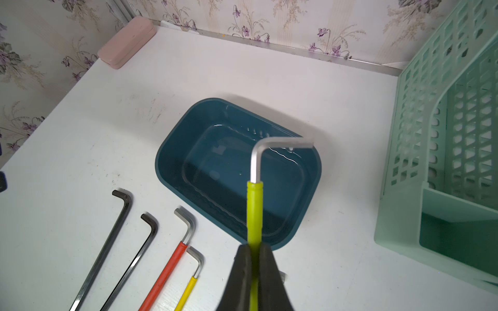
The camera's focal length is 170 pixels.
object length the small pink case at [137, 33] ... 16.7 cm.
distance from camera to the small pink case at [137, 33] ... 48.6 cm.
